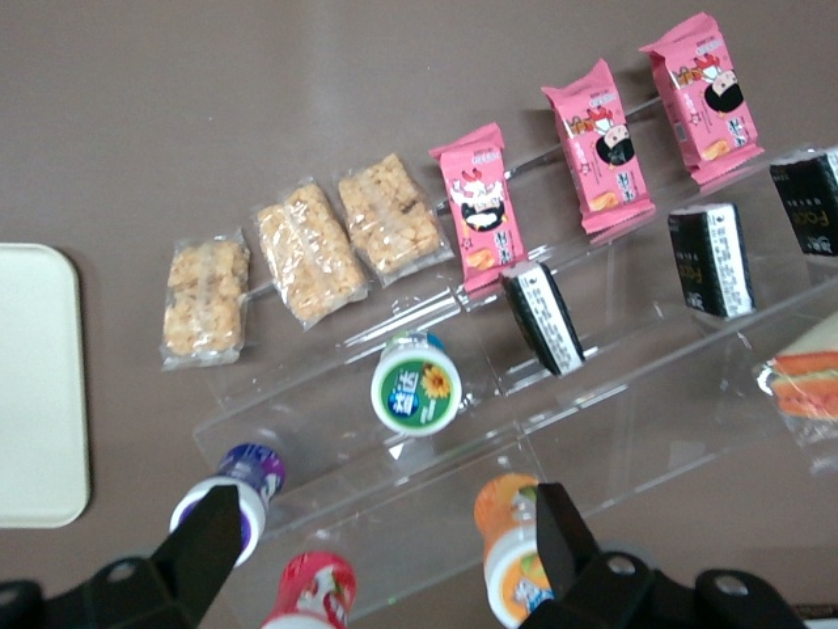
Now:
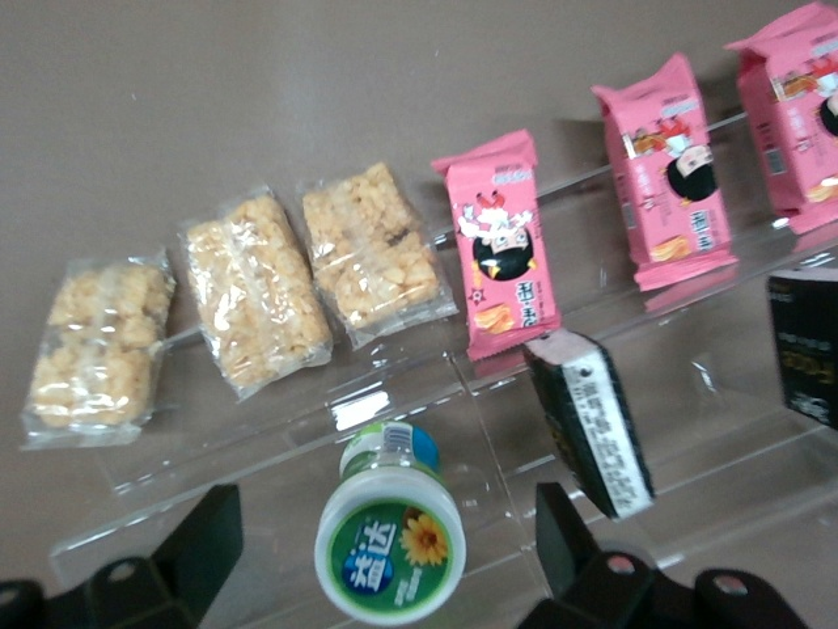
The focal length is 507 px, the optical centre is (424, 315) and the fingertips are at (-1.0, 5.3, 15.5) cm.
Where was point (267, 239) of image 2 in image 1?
[316, 214]
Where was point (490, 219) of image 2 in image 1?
[472, 189]
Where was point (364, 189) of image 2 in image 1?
[382, 174]
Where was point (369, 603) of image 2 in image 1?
[406, 423]
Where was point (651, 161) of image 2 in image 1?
[585, 139]
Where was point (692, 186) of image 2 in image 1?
[616, 155]
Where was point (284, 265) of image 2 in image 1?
[330, 232]
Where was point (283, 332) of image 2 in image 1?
[332, 278]
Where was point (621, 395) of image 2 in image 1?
[558, 294]
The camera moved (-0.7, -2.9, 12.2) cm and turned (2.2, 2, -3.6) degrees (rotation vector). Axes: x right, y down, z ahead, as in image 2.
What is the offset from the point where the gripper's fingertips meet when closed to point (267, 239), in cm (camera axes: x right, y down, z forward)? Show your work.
Same point in image 1: (316, 214)
Lens distortion: small
With the camera's turn undone = (316, 214) rotated by (-2.2, -2, 3.6) degrees = (304, 226)
Disparity in x = 304 - 267 = 37 px
Pixels from centre = 304 - 424 = -120 px
Depth = (focal length * move right - pixels from centre * move ahead) / disparity = (507 * (-0.7) - (-120) * 12.2) / 37 = (-354.9 - (-1464)) / 37 = 1109.1 / 37 = 30.0 cm
Right of the camera = (x - centre x) * depth / focal length = (267 - 424) * 30.0 / 507 = -9.3 cm
Down from the camera = (y - centre y) * depth / focal length = (239 - 315) * 30.0 / 507 = -4.5 cm
Offset = (right, down, depth) - fingertips = (-9.3, -4.5, 30.0) - (-1.0, 5.3, 15.5) = (-8.3, -9.8, 14.5) cm
Would the fingertips close on that exact spot? no
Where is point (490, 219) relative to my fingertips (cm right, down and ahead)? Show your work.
Same point in image 1: (472, 189)
Lens distortion: small
With the camera's turn undone = (472, 189) rotated by (-2.2, -2, 3.6) degrees = (461, 212)
Disparity in x = 461 - 490 = -29 px
Pixels from centre = 461 - 424 = 37 px
Depth = (focal length * move right - pixels from centre * move ahead) / disparity = (507 * (-0.7) - 37 * 12.2) / (-29) = (-354.9 - 451.4) / (-29) = -806.3 / (-29) = 27.8 cm
Right of the camera = (x - centre x) * depth / focal length = (490 - 424) * 27.8 / 507 = 3.6 cm
Down from the camera = (y - centre y) * depth / focal length = (219 - 315) * 27.8 / 507 = -5.3 cm
Offset = (right, down, depth) - fingertips = (3.6, -5.3, 27.8) - (-1.0, 5.3, 15.5) = (4.6, -10.6, 12.3) cm
Would the fingertips close on that exact spot? no
